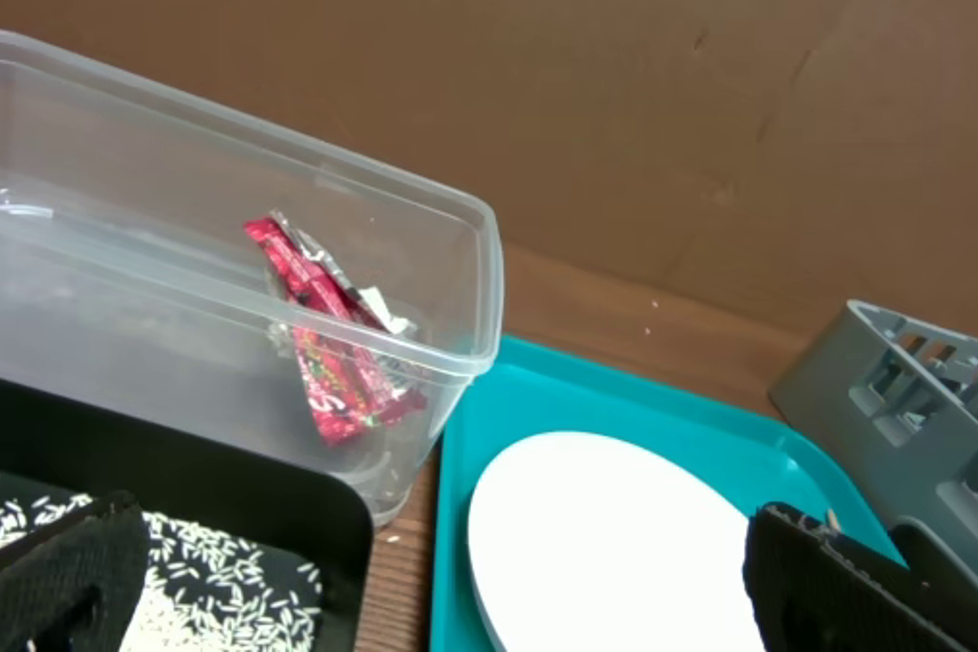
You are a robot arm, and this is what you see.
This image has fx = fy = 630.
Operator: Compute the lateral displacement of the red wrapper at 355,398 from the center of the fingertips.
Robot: Something like 3.7 centimetres to the left.
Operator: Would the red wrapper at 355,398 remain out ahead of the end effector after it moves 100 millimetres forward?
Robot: Yes.
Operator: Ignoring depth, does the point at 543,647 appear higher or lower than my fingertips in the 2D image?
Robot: The point at 543,647 is lower in the 2D image.
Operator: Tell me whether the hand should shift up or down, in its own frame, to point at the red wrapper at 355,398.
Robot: Go down.
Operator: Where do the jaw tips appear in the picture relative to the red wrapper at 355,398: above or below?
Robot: In the picture, the jaw tips are below the red wrapper at 355,398.
